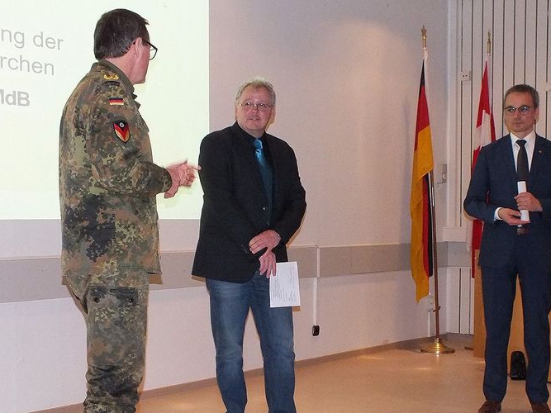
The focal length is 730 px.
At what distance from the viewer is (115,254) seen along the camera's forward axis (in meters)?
2.18

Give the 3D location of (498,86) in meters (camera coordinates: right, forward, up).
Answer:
(1.87, 6.12, 1.01)

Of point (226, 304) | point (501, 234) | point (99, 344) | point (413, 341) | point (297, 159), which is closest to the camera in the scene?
point (99, 344)

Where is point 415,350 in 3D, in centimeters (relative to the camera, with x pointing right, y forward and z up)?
(112, 580, -115)

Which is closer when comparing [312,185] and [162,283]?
[162,283]

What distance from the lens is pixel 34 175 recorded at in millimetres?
3581

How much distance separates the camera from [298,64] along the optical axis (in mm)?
5023

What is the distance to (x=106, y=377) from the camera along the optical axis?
7.11 feet

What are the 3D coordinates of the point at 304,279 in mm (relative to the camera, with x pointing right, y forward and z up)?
(199, 5030, -503)

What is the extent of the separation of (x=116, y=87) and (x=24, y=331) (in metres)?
1.84

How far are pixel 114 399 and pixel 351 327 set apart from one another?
137 inches

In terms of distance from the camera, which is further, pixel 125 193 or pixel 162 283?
pixel 162 283

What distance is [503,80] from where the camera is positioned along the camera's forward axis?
6.08m

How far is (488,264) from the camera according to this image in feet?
11.7

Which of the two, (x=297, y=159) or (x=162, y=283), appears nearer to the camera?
(x=162, y=283)

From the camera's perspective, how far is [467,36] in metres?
6.35

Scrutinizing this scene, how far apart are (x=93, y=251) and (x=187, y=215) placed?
2.12 metres

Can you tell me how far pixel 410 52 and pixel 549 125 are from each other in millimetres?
1267

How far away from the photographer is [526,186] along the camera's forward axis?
3.60 metres

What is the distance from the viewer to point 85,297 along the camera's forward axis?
7.30 ft

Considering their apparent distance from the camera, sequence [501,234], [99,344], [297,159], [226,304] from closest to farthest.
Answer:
[99,344] → [226,304] → [501,234] → [297,159]

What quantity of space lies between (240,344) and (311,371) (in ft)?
6.91

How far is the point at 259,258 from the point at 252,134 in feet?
1.78
